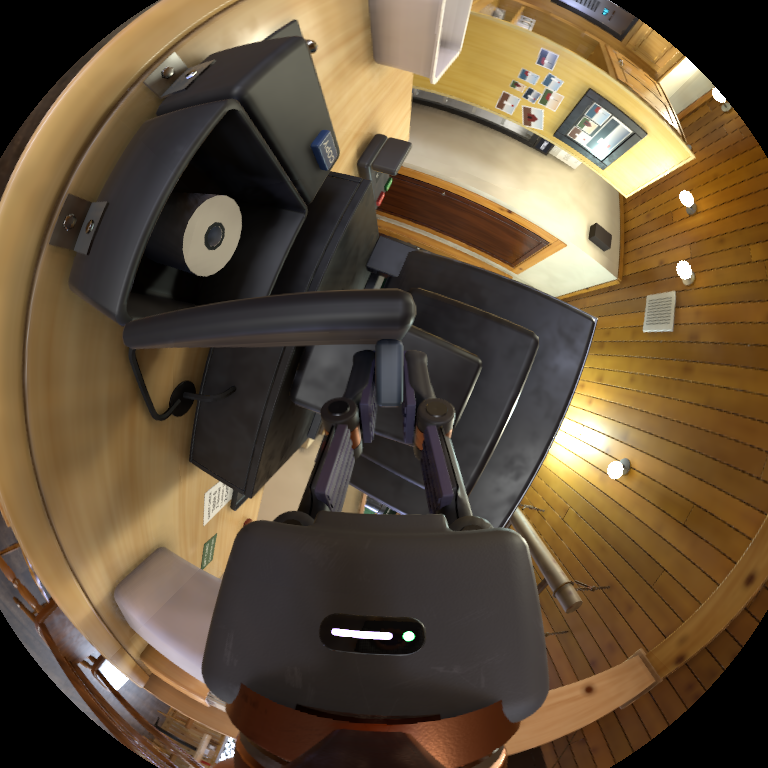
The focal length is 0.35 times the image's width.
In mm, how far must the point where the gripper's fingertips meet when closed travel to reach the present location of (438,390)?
167

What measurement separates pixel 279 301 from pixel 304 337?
0.025m

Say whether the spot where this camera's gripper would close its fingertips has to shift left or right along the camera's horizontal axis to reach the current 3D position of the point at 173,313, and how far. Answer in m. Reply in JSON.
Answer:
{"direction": "left", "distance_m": 0.075}

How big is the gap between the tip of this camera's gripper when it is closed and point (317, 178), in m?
0.184

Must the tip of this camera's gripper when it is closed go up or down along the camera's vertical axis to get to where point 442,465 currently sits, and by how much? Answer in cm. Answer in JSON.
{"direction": "down", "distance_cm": 2.5}

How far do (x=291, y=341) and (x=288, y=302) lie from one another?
0.056 metres

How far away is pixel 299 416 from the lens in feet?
1.277

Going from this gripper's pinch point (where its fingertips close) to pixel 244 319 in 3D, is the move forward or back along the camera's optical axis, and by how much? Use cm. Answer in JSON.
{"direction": "back", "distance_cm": 6.8}

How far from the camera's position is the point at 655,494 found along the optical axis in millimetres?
888

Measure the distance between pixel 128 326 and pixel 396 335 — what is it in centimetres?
10.8

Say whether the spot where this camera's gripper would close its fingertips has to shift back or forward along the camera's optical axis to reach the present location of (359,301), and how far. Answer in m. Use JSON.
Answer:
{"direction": "back", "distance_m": 0.070}

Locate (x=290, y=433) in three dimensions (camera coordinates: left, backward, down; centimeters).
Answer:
(13.7, -37.2, 7.2)

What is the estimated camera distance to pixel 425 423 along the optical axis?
9.8cm

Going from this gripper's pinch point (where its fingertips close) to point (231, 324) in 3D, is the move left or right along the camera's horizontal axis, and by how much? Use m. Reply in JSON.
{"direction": "left", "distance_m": 0.048}

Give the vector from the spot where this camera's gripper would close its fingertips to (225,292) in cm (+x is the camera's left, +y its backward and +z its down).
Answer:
(14.3, -6.3, -8.1)

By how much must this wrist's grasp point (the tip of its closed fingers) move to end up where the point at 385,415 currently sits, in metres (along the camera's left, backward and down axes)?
(0.001, -0.155, 0.034)

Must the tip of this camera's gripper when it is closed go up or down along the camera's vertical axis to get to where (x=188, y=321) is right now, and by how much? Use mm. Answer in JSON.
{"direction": "up", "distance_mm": 21}

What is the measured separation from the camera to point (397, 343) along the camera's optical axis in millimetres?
113

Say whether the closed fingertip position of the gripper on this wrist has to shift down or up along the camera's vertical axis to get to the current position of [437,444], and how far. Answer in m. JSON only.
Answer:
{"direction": "down", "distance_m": 0.020}

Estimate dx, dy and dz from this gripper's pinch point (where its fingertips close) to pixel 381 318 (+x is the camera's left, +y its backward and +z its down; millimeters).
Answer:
(4, 69, -17)
